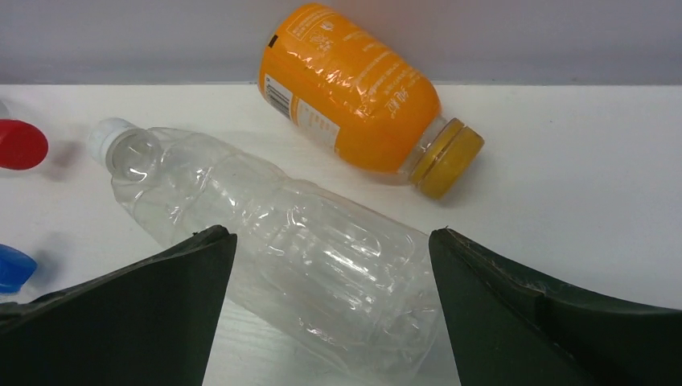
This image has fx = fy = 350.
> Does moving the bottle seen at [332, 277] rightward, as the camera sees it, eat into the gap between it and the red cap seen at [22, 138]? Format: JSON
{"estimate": "no"}
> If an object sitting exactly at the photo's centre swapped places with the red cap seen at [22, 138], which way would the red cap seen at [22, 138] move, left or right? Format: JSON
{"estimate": "right"}
